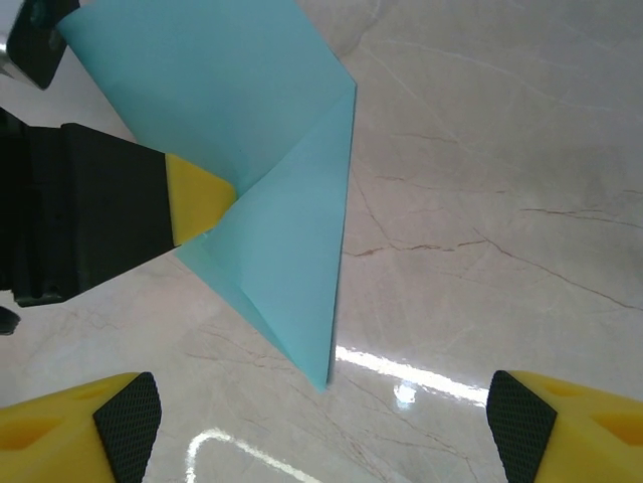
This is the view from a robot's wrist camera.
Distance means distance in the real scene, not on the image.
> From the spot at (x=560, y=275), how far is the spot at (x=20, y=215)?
That's roughly 18 centimeters.
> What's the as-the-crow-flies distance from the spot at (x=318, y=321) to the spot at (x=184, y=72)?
It comes to 14 centimeters.
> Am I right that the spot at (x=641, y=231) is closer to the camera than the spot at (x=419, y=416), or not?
Yes
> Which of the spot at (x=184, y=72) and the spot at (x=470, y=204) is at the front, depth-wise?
Looks like the spot at (x=470, y=204).
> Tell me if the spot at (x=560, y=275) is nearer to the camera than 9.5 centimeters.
No
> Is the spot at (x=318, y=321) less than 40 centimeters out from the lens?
Yes
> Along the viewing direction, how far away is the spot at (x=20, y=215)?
That's 13 centimeters.
